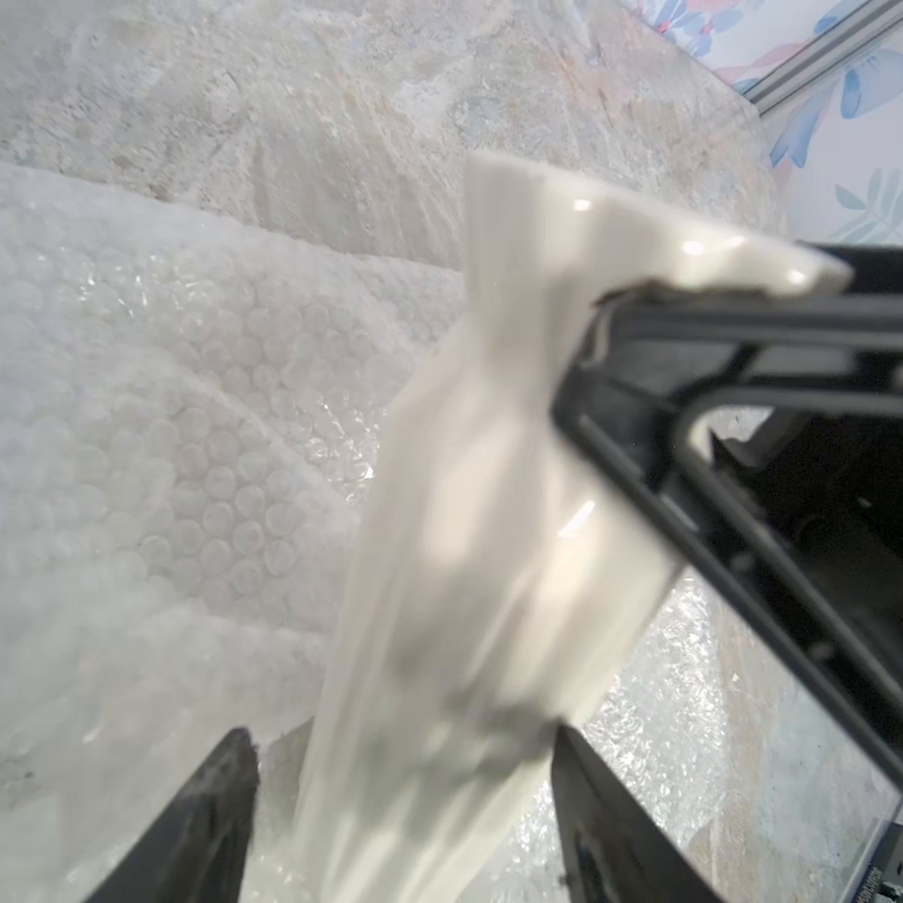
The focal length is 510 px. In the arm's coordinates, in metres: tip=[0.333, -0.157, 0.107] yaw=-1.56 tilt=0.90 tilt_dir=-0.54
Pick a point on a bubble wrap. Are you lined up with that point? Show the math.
Bubble wrap: at (99, 470)
Spot straight below the gripper: (254, 684)
Gap right in the picture ≈ -0.053 m
Gap up in the picture ≈ 0.062 m
Picture right, in the arm's axes = (cos(yaw), sin(yaw)) = (cos(-1.56), sin(-1.56)) = (0.011, -1.000)
Picture up, in the arm's axes = (-sin(yaw), cos(yaw)) = (1.000, 0.011)
Move = gap right × picture right + gap up × picture up = -0.053 × (0.011, -1.000) + 0.062 × (1.000, 0.011) = (0.061, 0.054) m
New position = tip + move = (0.333, -0.157) + (0.061, 0.054) = (0.394, -0.103) m
Distance to move = √(0.061² + 0.054²) = 0.081 m
Lined up (within 0.02 m)? 0.081 ≥ 0.02, so no
